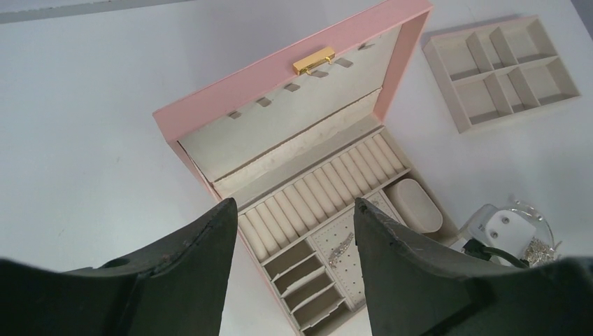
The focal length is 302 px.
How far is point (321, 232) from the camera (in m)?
0.354
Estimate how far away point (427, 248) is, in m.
0.085
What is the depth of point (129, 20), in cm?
48.3
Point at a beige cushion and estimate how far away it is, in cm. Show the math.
Pixel: (417, 204)
Endpoints: (396, 182), (436, 235)
Span in the image = sqrt((436 - 396)^2 + (235 - 182)^2) = 66 px
Actual span: about 8.1 cm
Depth = focal length * actual span / span in the image = 302 * 8.1 / 66 = 37.1 cm
